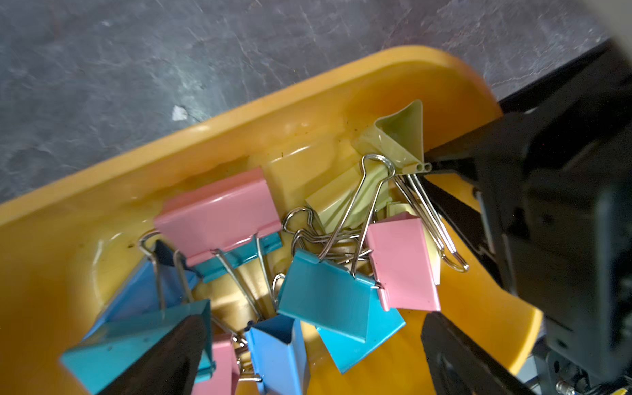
**Question:** What is the depth value of the point at (261,66)? A rough figure will do. Don't use digits.
**Answer:** one hundred forty-four millimetres

**Question:** From where this photo was taken, how far away is the point at (133,158)? A rough figure will do. Don't use digits.
**Answer:** seventy-five millimetres

**Question:** Which is at a greater distance from the camera, the point at (488,168) or the point at (373,146)?
**Answer:** the point at (373,146)

**Question:** Distance of the point at (176,56) relative to the point at (133,158)? A rough figure will do. Don't use digits.
**Answer:** ninety-one millimetres

